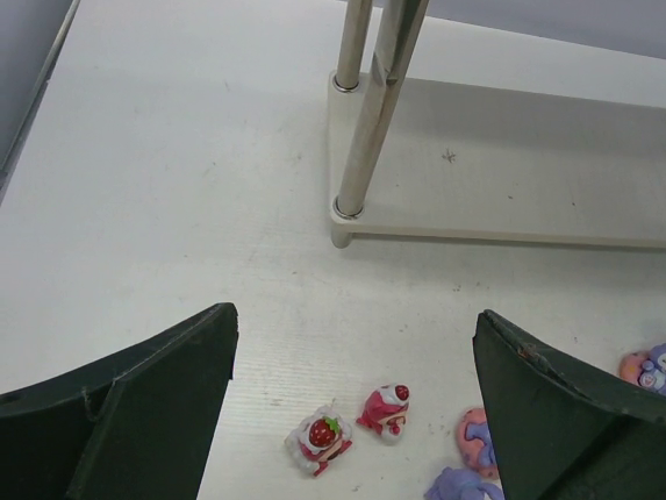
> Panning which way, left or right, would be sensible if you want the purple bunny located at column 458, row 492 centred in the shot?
Right.
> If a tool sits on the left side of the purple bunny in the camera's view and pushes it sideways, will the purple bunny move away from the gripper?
Yes.
